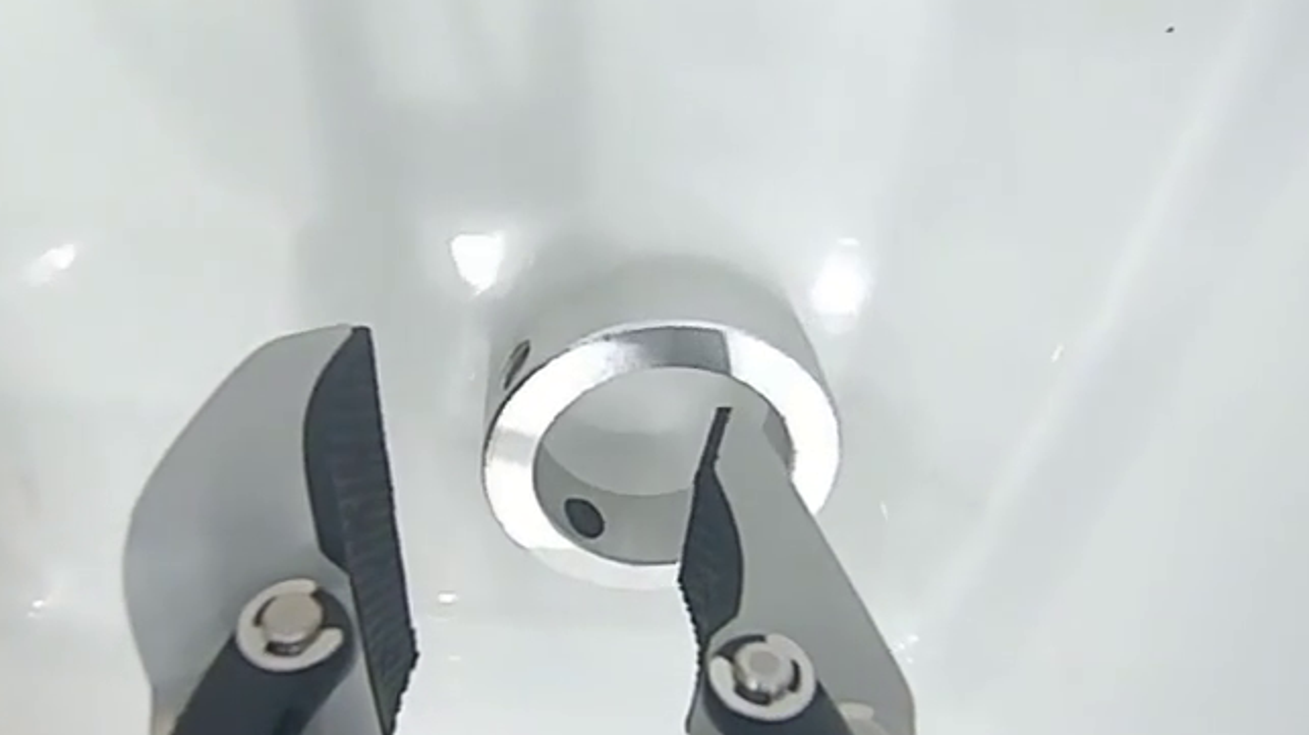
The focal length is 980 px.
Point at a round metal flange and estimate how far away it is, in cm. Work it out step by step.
Pixel: (666, 345)
Edges: (489, 501), (809, 343)
Size in the image = sqrt((809 - 489)**2 + (501 - 343)**2) = 357 px
Real size ~ 4.9 cm
Distance from the camera = focal length * real size / size in the image = 980 * 4.9 / 357 = 13.5 cm
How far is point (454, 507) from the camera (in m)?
0.16
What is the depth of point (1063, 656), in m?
0.19
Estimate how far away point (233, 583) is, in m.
0.10
